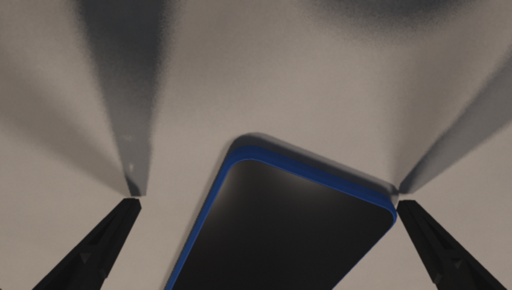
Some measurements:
1. Does the hand's line of travel pass the point at (283,74) at a distance of 4 cm or less?
No.
2. Does the hand's line of travel pass the point at (299,11) at a distance of 4 cm or less?
No.
3. Does the hand's line of travel pass the point at (256,22) at a distance of 3 cm or less?
No.
4. The phone closer than 3 cm to the fingertips?
Yes.
5. Depth estimate for the point at (283,74), please. (in cm) A rough figure will do. Just the number.
10
6. Checking: how far is the point at (299,11) from my camera right now in cm? A rough figure will do. Just the number.
9
